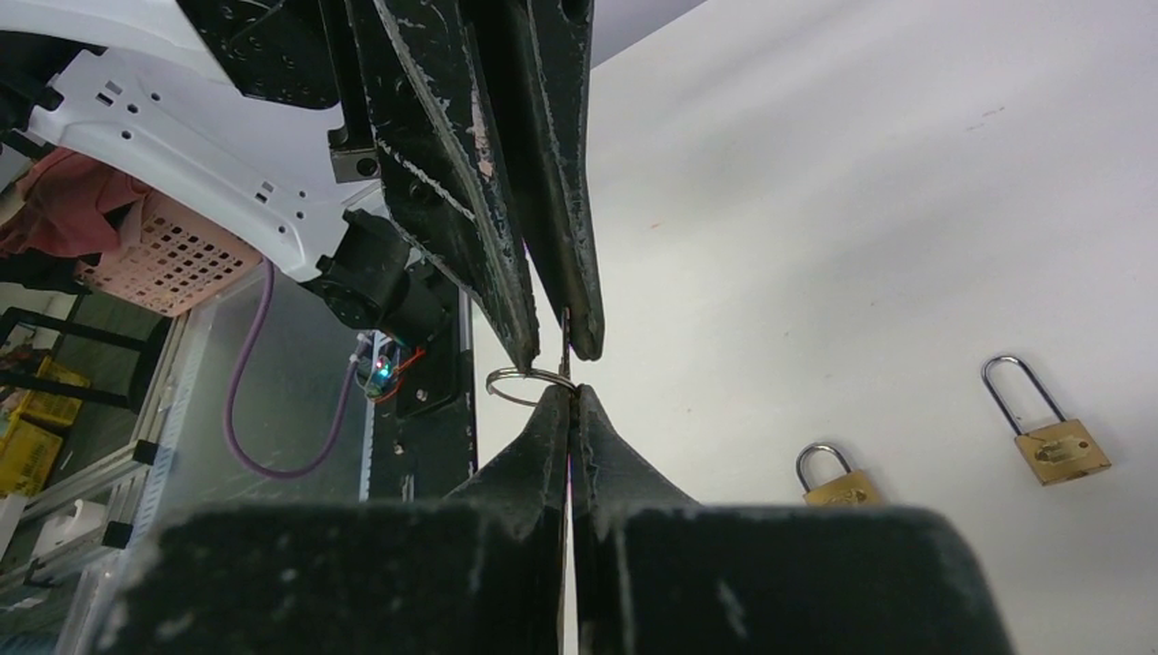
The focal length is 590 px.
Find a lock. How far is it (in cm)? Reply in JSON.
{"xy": [1058, 449], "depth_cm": 29.8}
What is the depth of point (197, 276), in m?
0.869
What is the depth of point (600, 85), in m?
0.676
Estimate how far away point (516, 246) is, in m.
0.130
